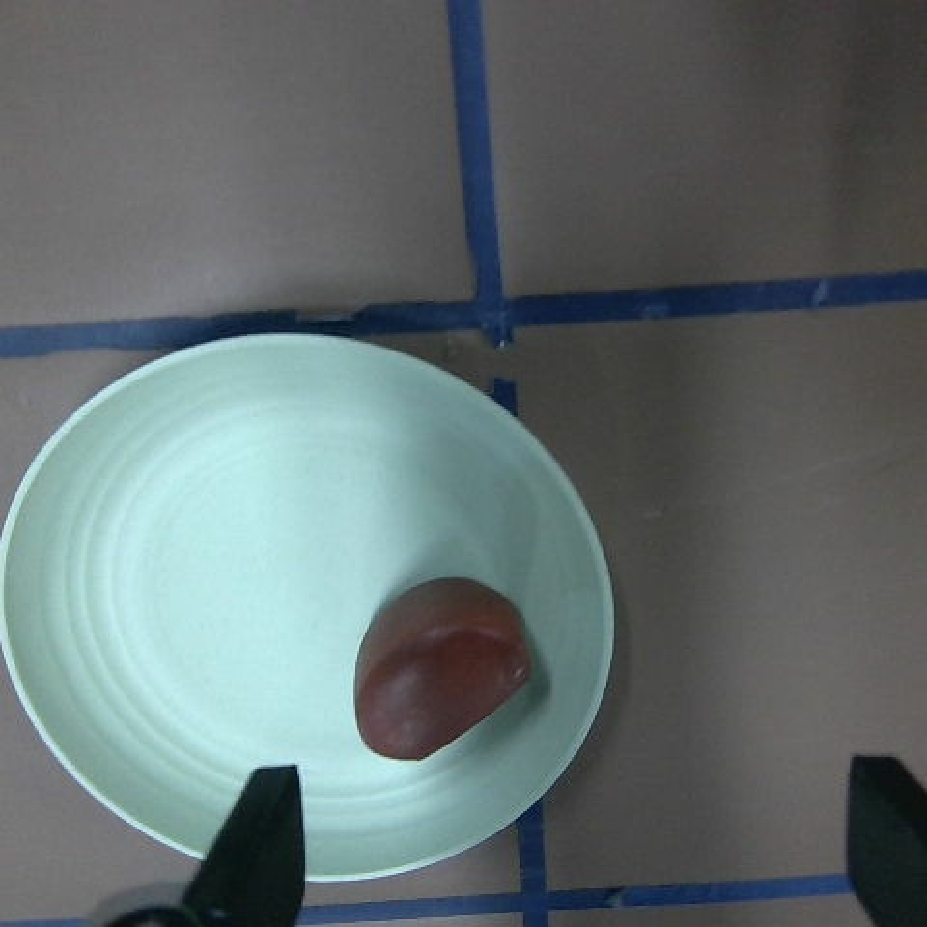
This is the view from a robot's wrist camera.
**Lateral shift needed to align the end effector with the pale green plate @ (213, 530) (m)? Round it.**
left 0.11 m

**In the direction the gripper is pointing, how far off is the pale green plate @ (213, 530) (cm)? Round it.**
15 cm

